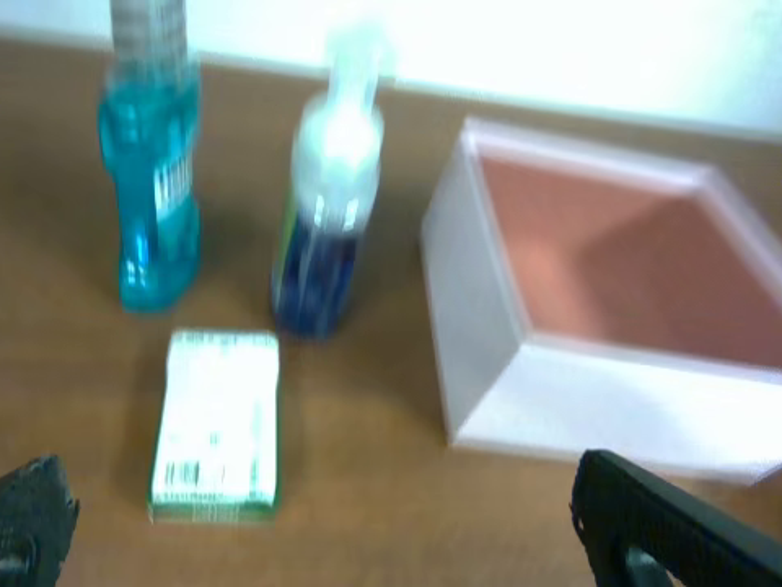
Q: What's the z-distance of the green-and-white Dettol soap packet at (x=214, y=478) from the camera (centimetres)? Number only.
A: 23
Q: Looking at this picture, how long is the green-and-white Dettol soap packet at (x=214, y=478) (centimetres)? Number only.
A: 9
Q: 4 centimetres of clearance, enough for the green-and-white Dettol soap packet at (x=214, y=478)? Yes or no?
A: No
